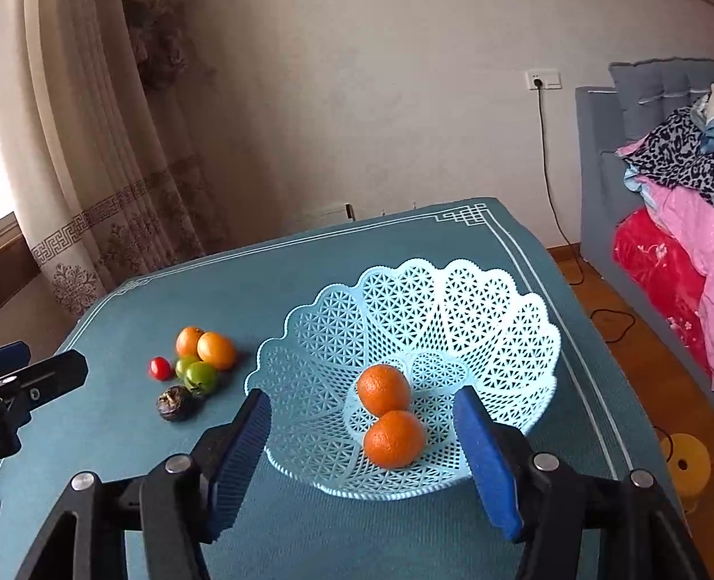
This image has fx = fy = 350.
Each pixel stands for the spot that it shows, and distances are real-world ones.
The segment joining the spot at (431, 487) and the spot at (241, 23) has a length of 159.0cm.
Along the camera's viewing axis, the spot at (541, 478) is 6.4cm out.
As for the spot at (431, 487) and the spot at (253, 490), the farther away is the spot at (253, 490).
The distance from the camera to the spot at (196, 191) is 135.0cm.
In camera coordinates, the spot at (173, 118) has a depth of 118.1cm.
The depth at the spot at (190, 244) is 116.3cm.
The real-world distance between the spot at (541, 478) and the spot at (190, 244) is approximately 129.1cm.
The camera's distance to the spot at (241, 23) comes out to 107.2cm.
